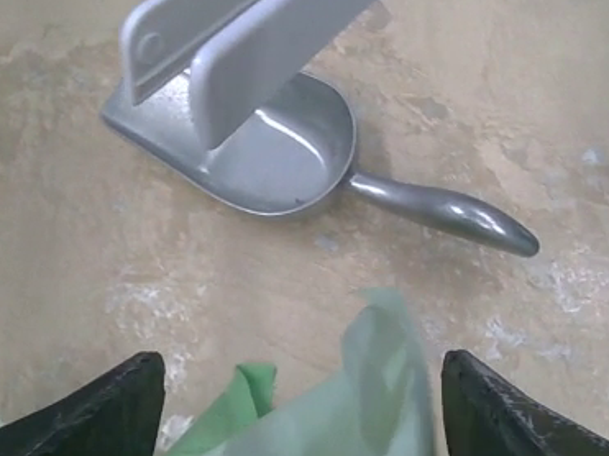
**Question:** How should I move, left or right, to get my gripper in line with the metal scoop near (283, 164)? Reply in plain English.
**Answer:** Relative to my fingers, the metal scoop near (283, 164) is on my left.

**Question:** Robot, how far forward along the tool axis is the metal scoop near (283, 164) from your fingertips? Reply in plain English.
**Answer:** Along the tool axis, the metal scoop near (283, 164) sits beyond the tool tip by 0.193 metres.

